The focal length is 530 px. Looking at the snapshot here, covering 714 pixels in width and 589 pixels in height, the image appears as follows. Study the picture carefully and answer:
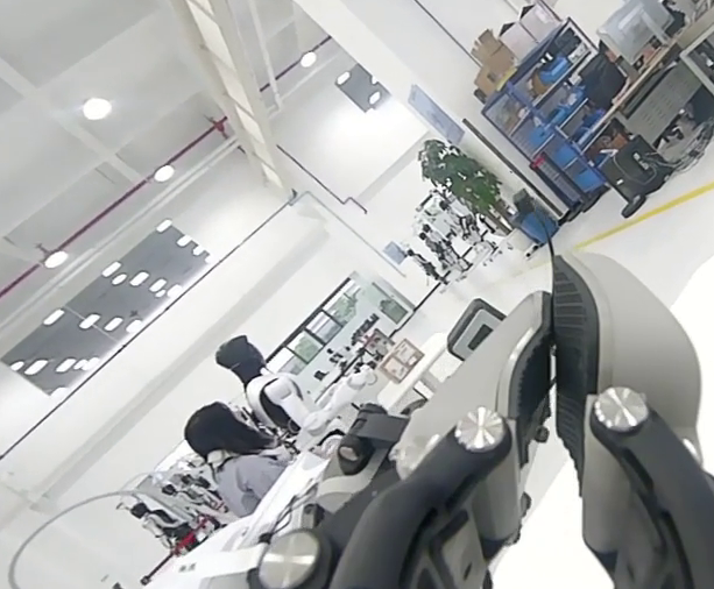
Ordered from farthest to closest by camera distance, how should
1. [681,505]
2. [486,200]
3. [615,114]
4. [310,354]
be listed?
[310,354] → [486,200] → [615,114] → [681,505]

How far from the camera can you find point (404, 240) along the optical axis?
6899 millimetres

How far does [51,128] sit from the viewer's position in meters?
6.149

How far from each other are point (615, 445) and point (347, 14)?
4.963 m

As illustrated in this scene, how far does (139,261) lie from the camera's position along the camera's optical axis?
7587 mm

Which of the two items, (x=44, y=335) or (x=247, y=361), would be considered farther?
(x=44, y=335)

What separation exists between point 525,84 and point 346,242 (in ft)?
11.848

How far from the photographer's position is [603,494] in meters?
0.077

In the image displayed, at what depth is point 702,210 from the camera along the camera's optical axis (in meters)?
2.692

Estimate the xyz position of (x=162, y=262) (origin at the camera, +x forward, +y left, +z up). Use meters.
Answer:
(7.583, 2.120, 0.399)

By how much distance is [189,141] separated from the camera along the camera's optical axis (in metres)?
7.696

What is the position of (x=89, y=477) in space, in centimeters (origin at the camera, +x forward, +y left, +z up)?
(722.3, 265.7, -200.6)

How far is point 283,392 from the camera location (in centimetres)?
294.4

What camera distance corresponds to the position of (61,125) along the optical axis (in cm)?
614.7

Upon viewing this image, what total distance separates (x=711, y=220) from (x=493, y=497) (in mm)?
3133

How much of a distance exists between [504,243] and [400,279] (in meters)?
1.694

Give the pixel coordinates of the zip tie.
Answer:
(553,248)

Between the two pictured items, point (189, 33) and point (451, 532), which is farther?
point (189, 33)
